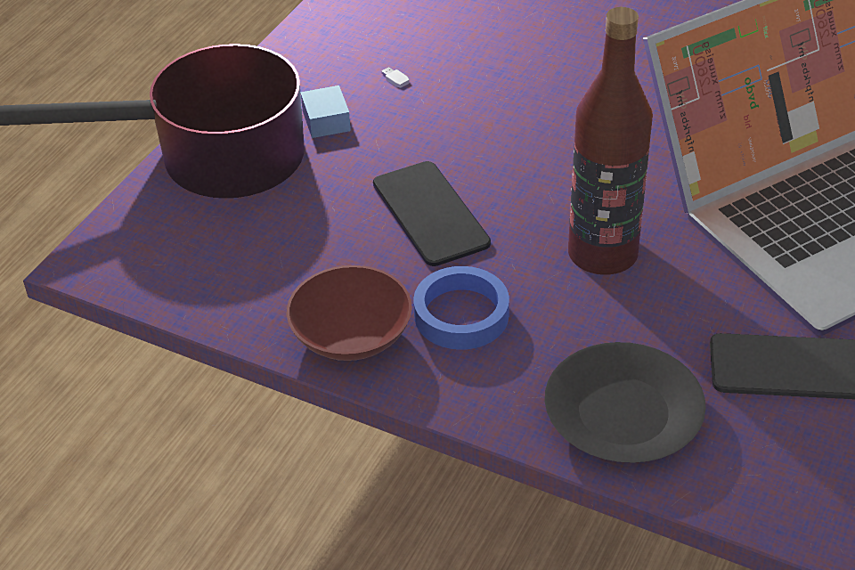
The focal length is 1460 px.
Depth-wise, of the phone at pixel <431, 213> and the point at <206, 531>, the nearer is the phone at pixel <431, 213>.
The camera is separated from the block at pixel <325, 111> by one hundred seventy-two centimetres.
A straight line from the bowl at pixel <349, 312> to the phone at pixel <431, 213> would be seventeen centimetres long.
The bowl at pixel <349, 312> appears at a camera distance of one hundred fifty-two centimetres.
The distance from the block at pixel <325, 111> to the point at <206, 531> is eighty-three centimetres.
